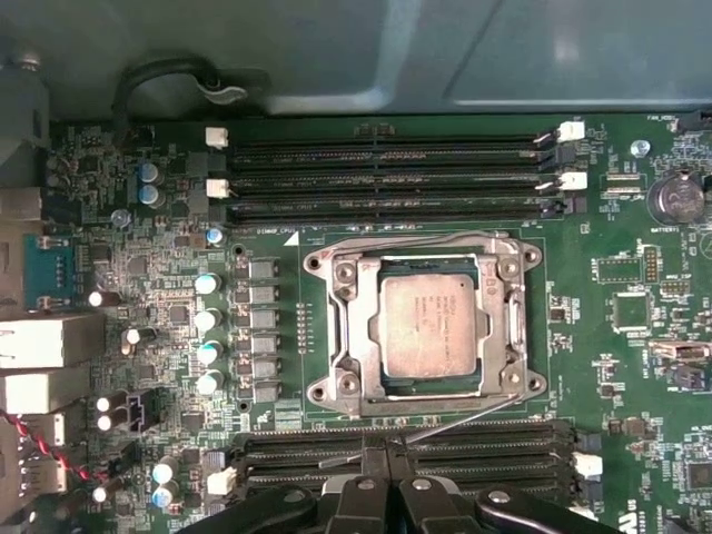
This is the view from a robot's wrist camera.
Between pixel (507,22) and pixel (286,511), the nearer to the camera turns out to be pixel (286,511).
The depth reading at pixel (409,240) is 19.0 cm.
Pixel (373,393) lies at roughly 18.2 cm from the camera.
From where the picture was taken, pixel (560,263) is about 19.3 cm away.
